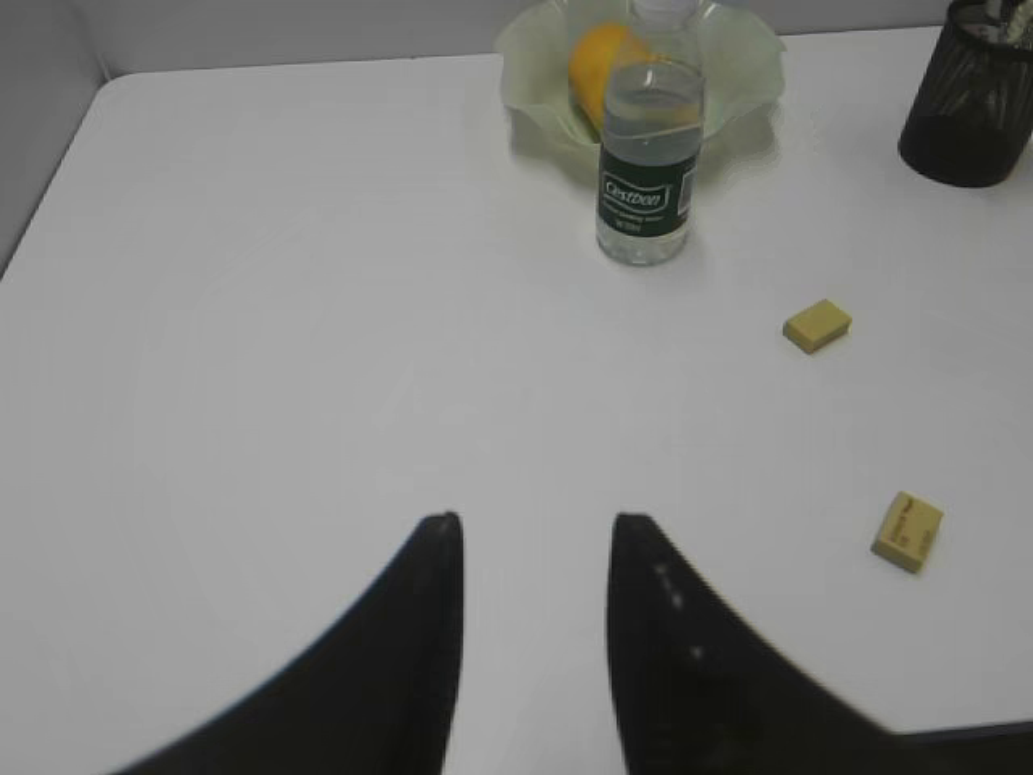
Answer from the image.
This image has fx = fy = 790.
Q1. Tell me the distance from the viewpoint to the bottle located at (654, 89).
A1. 42.5 cm.

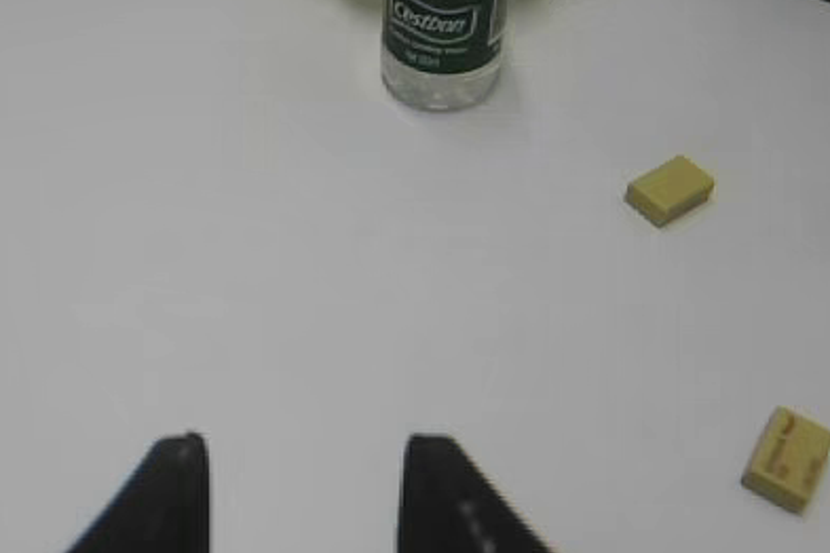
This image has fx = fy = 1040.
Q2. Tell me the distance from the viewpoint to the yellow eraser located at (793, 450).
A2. 36.7 cm.

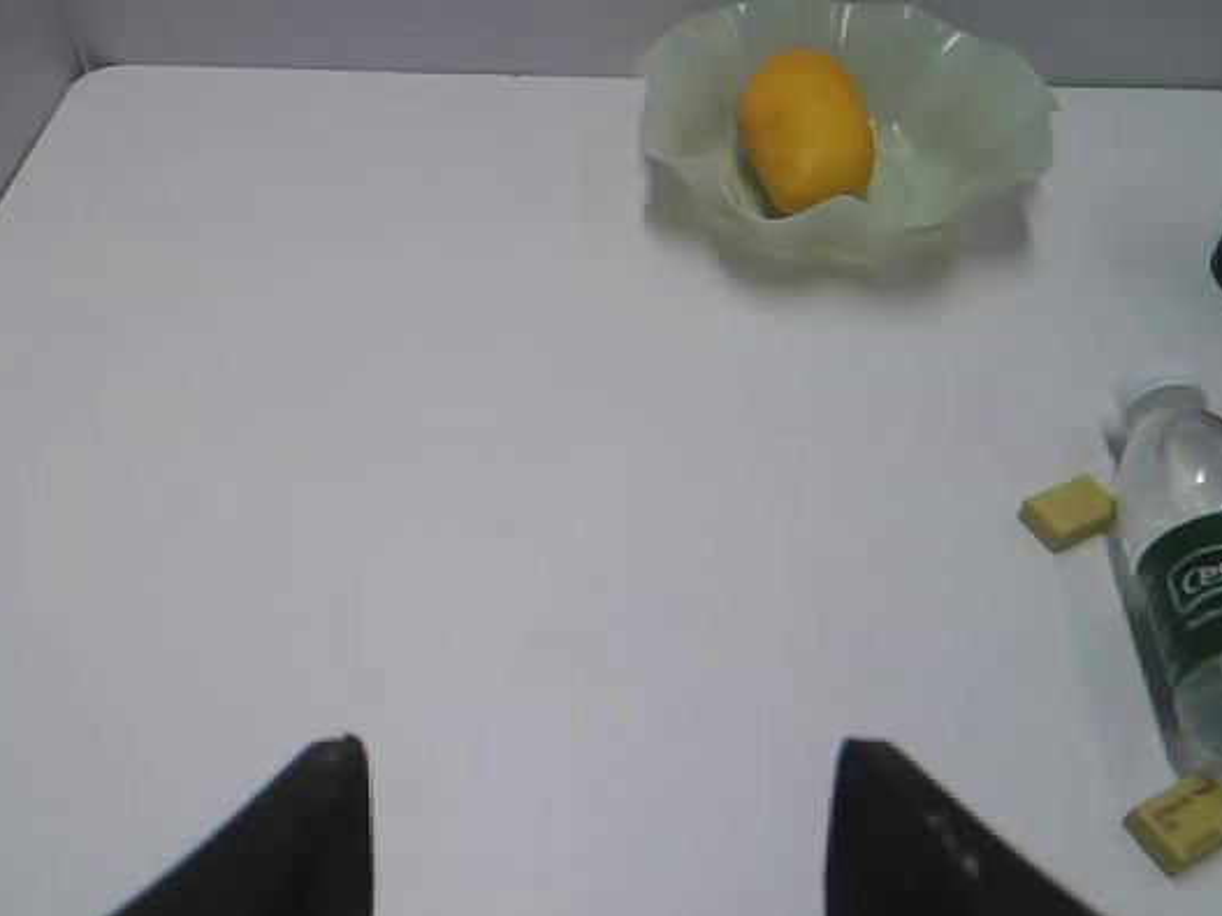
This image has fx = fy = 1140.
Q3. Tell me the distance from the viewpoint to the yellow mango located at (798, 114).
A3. 56.3 cm.

